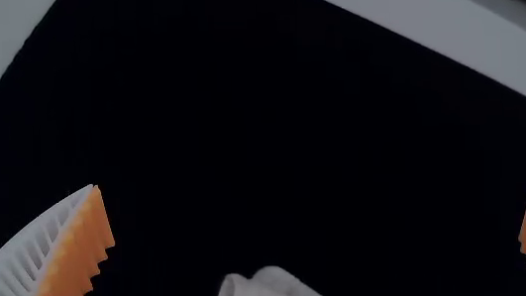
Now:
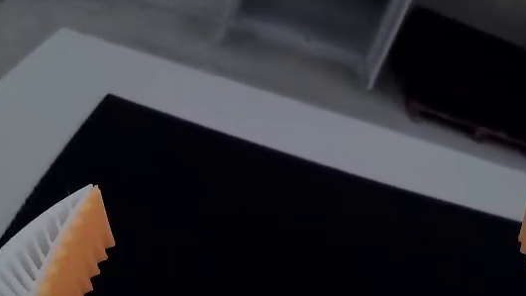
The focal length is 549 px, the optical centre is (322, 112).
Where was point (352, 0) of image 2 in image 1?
out of view
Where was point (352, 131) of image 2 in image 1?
out of view
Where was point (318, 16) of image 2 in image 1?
out of view
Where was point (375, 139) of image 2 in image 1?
out of view
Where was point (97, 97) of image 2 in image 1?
out of view
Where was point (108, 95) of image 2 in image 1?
out of view
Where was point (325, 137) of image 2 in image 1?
out of view
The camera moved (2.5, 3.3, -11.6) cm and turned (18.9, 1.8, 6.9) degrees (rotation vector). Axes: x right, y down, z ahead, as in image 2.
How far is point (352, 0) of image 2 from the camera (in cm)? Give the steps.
In image 1: out of view, so can't triangulate
Depth by eye ≈ 390.1 cm
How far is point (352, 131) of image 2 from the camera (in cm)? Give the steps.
In image 1: out of view, so can't triangulate
Depth by eye ≈ 118.9 cm
